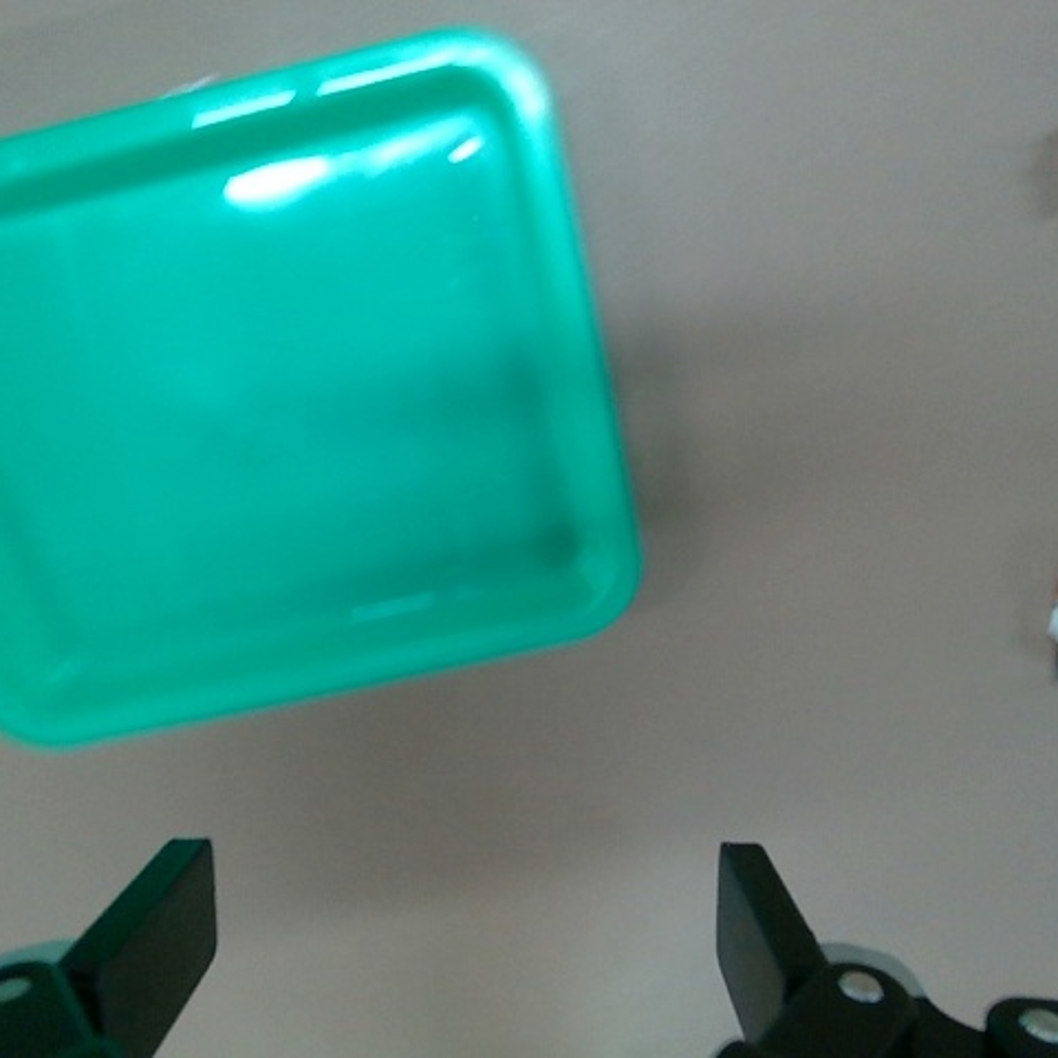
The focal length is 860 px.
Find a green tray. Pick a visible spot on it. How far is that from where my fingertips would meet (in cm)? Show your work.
Where the fingertips would meet: pixel (469, 861), depth ≈ 16.4 cm
Green tray: pixel (214, 397), depth ≈ 39.7 cm
Forward = object depth − fingertip depth = 39.7 − 16.4 = 23.3 cm
Right of the fingertips ≈ -13.3 cm
Down from the fingertips ≈ -12.8 cm
Distance = √(forward² + right² + down²) = √(23.3² + (-13.3)² + (-12.8)²) = 29.7 cm
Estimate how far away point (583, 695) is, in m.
0.466
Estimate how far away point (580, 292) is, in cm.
36.4
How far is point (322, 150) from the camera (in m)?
0.360
